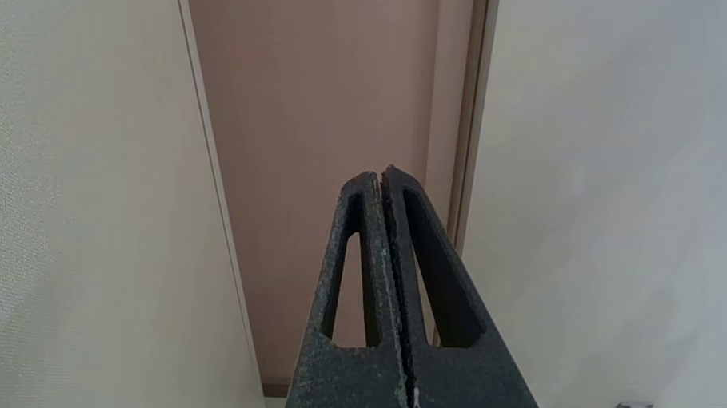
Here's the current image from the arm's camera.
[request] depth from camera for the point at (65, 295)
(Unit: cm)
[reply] 28.0
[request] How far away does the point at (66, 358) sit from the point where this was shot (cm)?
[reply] 28.1
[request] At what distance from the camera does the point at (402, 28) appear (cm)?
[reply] 58.3
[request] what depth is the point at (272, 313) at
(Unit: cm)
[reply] 85.5
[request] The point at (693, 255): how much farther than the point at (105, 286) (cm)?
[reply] 35.6
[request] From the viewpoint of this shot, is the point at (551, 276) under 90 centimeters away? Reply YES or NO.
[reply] YES
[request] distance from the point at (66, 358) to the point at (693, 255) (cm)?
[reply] 71.2
